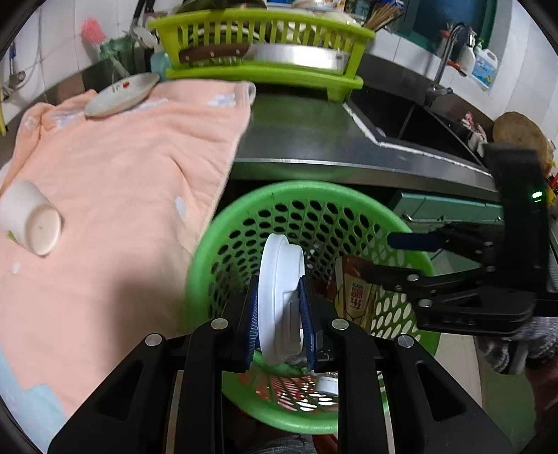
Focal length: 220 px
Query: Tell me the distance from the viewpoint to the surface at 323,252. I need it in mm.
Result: 346 mm
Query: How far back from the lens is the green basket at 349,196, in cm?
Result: 26.5 cm
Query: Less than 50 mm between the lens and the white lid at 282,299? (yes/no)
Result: No
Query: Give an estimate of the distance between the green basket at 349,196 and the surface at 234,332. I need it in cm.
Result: 23.1 cm
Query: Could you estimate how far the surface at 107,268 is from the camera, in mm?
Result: 133 mm
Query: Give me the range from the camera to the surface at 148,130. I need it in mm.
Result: 241 mm
